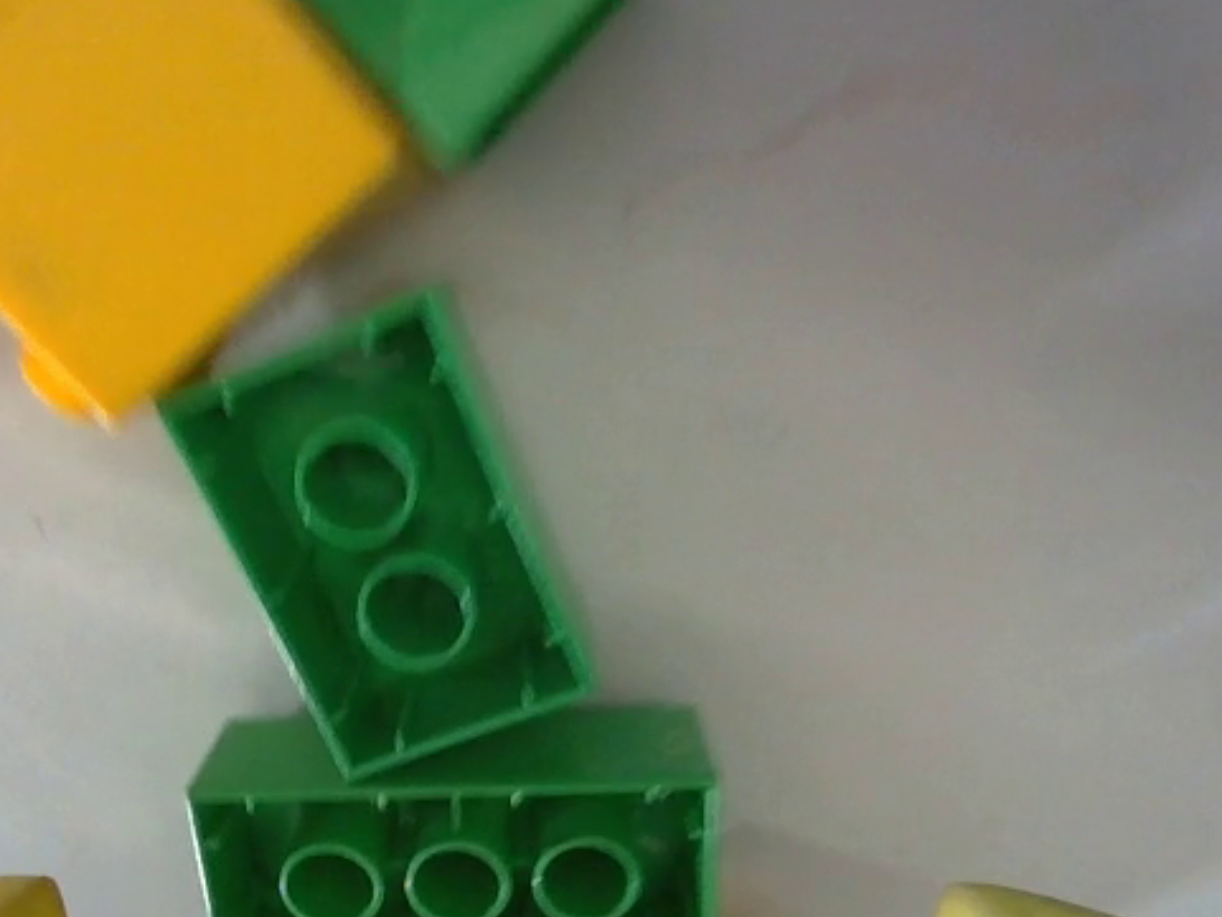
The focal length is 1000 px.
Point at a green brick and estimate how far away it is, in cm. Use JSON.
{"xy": [458, 39], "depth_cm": 8.3}
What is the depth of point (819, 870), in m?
0.146
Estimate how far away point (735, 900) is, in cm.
14.8
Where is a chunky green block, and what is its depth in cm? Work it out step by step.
Position in the image: (532, 862)
Edges: (200, 857), (713, 846)
Apparent span = sqrt((713 - 200)^2 + (857 - 846)^2) = 513 px
Actual span ≈ 6.2 cm
Distance from the camera = focal length * actual span / apparent span = 1000 * 6.2 / 513 = 12.1 cm
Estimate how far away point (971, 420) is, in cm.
12.3
